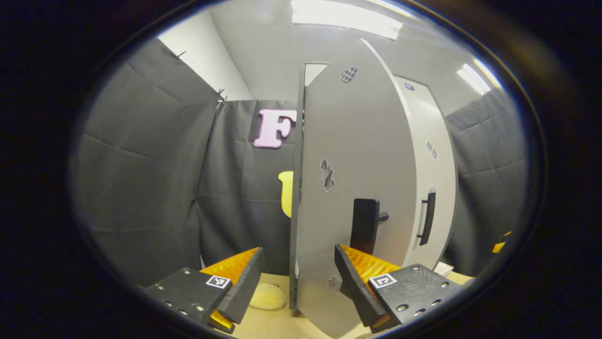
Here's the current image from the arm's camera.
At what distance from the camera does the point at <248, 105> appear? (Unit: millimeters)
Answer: 1006 millimeters
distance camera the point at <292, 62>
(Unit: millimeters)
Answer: 2050 millimeters
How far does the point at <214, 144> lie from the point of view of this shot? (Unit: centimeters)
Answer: 85.2 centimeters
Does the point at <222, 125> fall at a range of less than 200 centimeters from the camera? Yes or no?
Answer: yes
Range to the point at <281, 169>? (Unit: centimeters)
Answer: 85.8 centimeters
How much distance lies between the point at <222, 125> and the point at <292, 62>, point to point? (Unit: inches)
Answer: 87.2 inches
